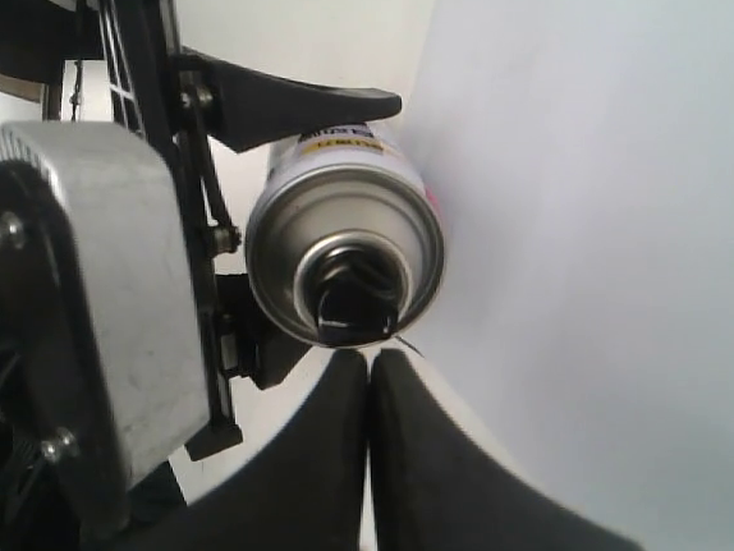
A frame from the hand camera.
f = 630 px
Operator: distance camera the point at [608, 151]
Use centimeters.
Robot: 19.9 centimeters.
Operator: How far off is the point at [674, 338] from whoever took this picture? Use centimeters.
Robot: The depth is 18.1 centimeters.
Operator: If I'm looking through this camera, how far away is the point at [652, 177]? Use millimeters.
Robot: Maybe 186 millimeters.
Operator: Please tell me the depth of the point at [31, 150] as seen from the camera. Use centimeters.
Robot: Depth: 10.2 centimeters.
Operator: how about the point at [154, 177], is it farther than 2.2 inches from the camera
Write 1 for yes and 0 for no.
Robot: 1
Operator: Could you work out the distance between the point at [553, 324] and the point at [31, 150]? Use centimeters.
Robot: Approximately 17.0 centimeters.
